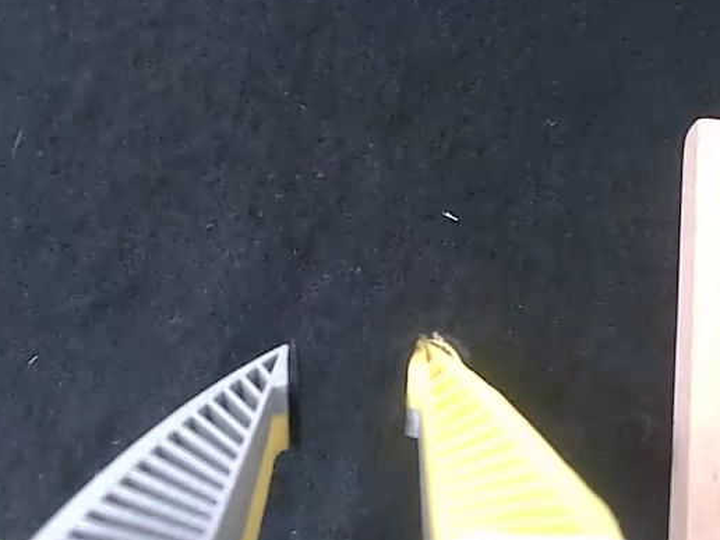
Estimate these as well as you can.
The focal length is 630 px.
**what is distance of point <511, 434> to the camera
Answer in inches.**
4.1 inches

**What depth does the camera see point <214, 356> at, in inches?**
6.4 inches

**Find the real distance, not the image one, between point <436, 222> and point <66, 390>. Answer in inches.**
4.2 inches

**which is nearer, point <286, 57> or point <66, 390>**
point <66, 390>

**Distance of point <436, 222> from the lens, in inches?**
6.8 inches

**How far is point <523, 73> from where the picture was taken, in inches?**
7.4 inches

